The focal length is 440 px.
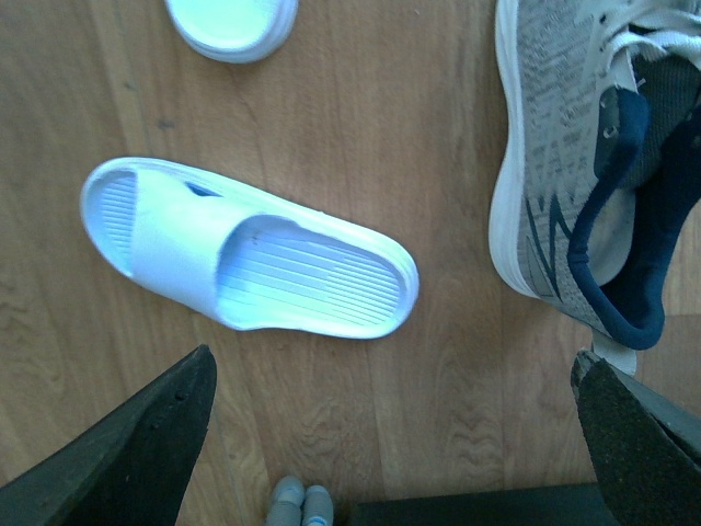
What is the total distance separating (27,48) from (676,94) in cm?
39.0

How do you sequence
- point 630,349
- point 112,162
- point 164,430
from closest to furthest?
point 164,430, point 630,349, point 112,162

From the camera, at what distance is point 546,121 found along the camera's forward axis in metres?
0.23

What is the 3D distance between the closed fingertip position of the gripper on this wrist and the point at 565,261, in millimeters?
159

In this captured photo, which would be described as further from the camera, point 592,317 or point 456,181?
point 456,181

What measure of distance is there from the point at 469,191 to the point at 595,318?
0.426 ft

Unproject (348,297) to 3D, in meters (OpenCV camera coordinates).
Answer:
(0.000, 0.021, 0.322)

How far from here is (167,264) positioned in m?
0.28

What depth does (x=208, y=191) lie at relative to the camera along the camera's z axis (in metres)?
0.29

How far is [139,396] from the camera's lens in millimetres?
80

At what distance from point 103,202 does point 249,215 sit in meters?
0.12

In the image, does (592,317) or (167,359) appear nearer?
(592,317)

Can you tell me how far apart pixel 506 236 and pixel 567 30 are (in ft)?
0.39

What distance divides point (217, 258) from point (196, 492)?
28.7cm

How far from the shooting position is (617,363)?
0.673 ft

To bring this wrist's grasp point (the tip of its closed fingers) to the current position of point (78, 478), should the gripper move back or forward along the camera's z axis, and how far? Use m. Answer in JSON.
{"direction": "back", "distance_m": 0.041}

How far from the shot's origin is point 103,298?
35.9cm

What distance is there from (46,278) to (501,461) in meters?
0.42

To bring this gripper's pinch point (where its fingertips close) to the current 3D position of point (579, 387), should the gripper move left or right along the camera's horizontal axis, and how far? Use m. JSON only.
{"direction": "right", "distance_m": 0.042}

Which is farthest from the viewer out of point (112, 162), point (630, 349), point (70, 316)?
point (70, 316)

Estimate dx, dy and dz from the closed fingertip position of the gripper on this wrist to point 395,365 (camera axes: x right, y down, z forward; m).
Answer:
(0.029, 0.058, 0.258)

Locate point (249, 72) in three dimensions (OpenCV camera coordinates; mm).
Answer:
(-67, -131, 291)

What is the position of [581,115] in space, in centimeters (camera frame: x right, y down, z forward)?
(10.9, -7.2, 20.4)

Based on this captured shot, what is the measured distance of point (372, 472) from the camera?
0.40 m

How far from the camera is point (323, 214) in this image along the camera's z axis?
311 mm

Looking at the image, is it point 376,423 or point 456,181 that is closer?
point 456,181

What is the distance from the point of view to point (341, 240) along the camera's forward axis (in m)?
0.30
